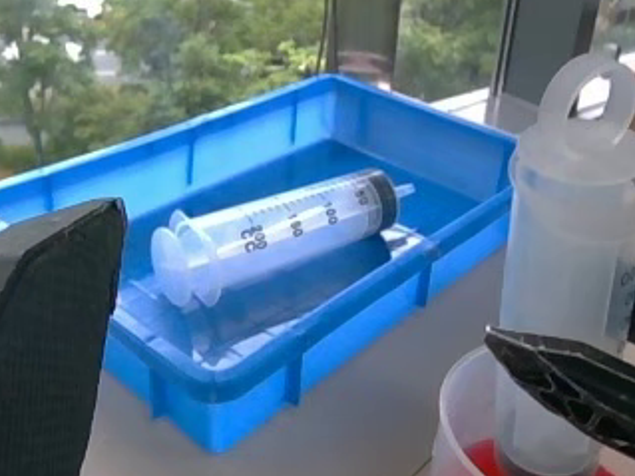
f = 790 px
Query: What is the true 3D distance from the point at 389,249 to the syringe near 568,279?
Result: 25.7 centimeters.
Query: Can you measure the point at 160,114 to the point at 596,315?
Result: 87.3 centimeters.
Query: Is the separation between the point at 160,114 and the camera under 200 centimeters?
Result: Yep.
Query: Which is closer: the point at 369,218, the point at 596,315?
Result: The point at 596,315.
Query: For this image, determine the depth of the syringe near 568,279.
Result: 23.5 centimeters.
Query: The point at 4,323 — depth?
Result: 6.7 centimeters.
